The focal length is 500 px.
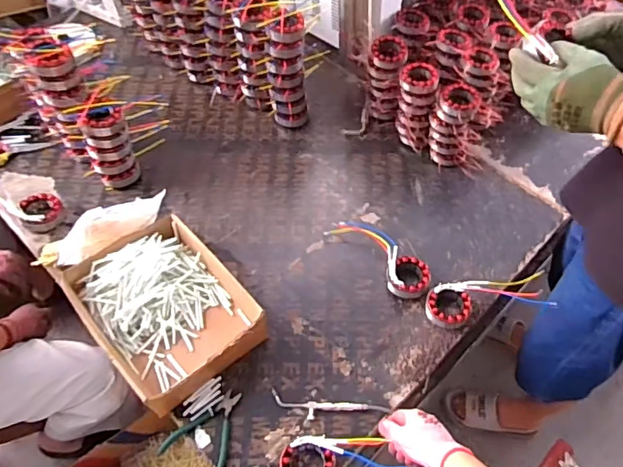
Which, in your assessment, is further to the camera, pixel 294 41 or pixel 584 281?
pixel 294 41

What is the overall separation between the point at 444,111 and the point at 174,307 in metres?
0.694

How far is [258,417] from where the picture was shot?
0.865 meters

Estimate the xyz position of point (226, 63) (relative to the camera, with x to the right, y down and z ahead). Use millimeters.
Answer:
(-207, -422, 1300)

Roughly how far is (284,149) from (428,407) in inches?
30.95

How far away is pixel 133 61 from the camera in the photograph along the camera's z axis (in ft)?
4.996

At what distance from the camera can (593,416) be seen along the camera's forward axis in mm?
1319

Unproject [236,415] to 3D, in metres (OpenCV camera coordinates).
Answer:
(-0.127, 0.316, 0.864)

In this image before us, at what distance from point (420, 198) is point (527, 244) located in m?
0.262

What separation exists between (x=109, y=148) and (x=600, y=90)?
3.127 ft

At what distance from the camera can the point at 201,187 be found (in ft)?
3.969

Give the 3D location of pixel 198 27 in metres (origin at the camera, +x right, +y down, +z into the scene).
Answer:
(-0.267, -0.493, 1.269)

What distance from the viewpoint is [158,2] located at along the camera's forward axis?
1292 mm

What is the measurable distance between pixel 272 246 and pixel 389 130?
463mm

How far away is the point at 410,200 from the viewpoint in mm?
1160

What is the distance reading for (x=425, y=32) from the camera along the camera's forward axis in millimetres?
1253

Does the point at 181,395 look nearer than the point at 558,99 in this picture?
No

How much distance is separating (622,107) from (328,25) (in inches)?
36.41

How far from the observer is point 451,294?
3.240ft

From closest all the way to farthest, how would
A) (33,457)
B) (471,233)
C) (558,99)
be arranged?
1. (558,99)
2. (471,233)
3. (33,457)

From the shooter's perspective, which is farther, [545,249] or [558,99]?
[545,249]

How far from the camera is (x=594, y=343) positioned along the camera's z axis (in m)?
0.839

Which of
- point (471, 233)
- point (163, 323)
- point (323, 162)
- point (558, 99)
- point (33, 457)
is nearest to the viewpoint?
point (558, 99)
